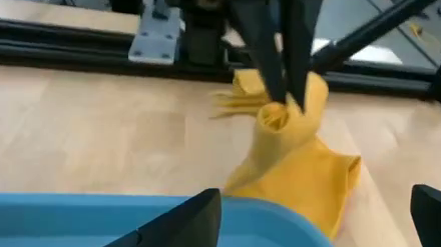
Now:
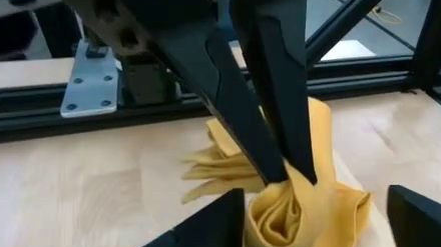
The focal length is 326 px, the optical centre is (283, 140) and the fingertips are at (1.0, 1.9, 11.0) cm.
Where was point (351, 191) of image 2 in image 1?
[345, 157]
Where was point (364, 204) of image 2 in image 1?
[354, 167]
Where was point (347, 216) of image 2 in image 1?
[340, 175]
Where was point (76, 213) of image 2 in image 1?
[131, 136]
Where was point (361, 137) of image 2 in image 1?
[375, 129]
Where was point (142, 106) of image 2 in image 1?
[195, 65]
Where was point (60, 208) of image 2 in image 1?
[119, 130]
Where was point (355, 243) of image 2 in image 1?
[346, 199]
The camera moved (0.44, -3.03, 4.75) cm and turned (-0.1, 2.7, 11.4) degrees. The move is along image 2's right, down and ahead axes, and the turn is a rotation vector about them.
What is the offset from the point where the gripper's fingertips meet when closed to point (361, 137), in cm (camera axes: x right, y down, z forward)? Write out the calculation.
Same point in image 1: (375, 129)
Lens distortion: small
With the camera's turn undone = (375, 129) rotated by (0.1, -2.7, -11.4) degrees = (355, 112)
Parallax in y = 112 - 137 = -25 px
Pixels from centre = 112 - 140 = -28 px
Depth = (focal length * move down - pixels from centre * move ahead) / parallax = (326 * (-3.03) - (-28) * 4.75) / (-25) = (-987.78 - (-133)) / (-25) = -854.78 / (-25) = 34.2 cm
Right of the camera = (x - centre x) * depth / focal length = (361 - 283) * 34.2 / 326 = 8.2 cm
Down from the camera = (y - centre y) * depth / focal length = (137 - 140) * 34.2 / 326 = -0.3 cm
From the fingertips = (right, down, depth) - fingertips = (8.2, -0.3, 34.2) - (1.0, 1.9, 11.0) = (7.2, -2.2, 23.2) cm
Would closing now pinch that exact spot? no
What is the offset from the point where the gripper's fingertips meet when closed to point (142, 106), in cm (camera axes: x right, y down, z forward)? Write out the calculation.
Same point in image 1: (195, 65)
Lens distortion: small
With the camera's turn undone = (195, 65) rotated by (0.1, -2.7, -11.4) degrees = (165, 84)
Parallax in x = 165 - 142 = 23 px
Pixels from centre = 165 - 283 = -118 px
Depth = (focal length * move right - pixels from centre * move ahead) / parallax = (326 * 0.44 - (-118) * 4.75) / 23 = (143.44 - (-560.5)) / 23 = 703.94 / 23 = 30.6 cm
Right of the camera = (x - centre x) * depth / focal length = (142 - 283) * 30.6 / 326 = -13.2 cm
Down from the camera = (y - centre y) * depth / focal length = (106 - 140) * 30.6 / 326 = -3.2 cm
From the fingertips = (right, down, depth) - fingertips = (-13.2, -3.2, 30.6) - (1.0, 1.9, 11.0) = (-14.2, -5.1, 19.6) cm
Would closing now pinch that exact spot? no
